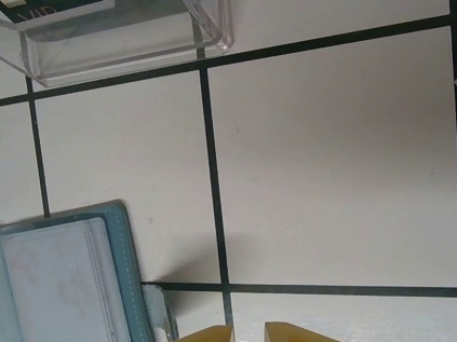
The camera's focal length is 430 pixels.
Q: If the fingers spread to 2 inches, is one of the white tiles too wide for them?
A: yes
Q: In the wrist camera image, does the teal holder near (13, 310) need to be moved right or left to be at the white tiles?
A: right
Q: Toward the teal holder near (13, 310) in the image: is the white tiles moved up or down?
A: down
